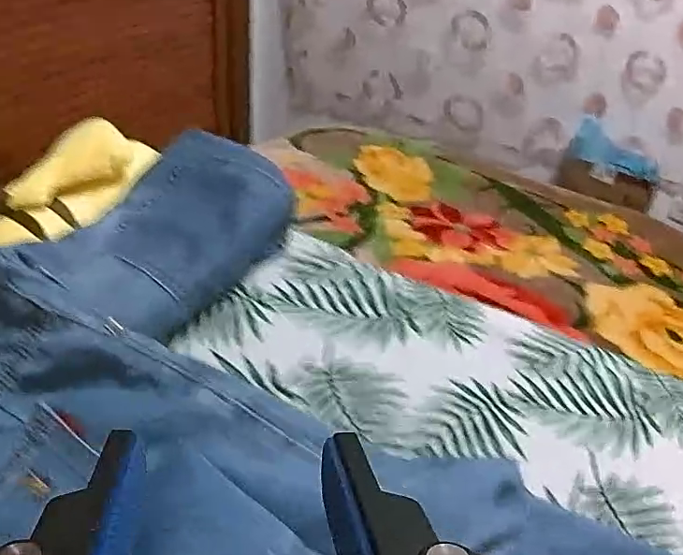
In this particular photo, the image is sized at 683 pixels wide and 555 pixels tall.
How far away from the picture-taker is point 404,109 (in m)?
2.17

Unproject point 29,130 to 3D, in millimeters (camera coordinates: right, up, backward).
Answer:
(-511, 254, -922)

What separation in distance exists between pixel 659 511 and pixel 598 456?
0.221ft

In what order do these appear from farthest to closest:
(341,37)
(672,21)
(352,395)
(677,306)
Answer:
(341,37)
(672,21)
(677,306)
(352,395)

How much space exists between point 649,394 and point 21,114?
3.159 ft

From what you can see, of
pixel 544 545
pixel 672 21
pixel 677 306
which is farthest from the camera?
pixel 672 21

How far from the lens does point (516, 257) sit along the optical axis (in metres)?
1.15

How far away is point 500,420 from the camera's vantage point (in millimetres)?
460

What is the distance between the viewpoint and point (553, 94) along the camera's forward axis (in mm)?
1914

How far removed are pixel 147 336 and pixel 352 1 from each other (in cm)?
191.2

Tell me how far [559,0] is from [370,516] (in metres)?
2.04

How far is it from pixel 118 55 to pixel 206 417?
3.021 feet

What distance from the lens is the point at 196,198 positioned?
552 mm

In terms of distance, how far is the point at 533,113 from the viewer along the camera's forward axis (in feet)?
6.47

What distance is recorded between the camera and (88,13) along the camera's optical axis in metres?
0.96

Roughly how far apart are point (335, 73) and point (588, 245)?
4.237 ft

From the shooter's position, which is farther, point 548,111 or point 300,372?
point 548,111

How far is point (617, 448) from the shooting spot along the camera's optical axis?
0.44 metres

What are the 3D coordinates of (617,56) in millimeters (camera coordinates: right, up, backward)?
(913, 701, -1759)

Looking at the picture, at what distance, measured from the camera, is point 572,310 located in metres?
1.01

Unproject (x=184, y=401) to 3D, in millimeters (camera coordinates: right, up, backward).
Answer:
(-96, -77, -370)

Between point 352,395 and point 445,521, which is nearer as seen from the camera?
point 445,521
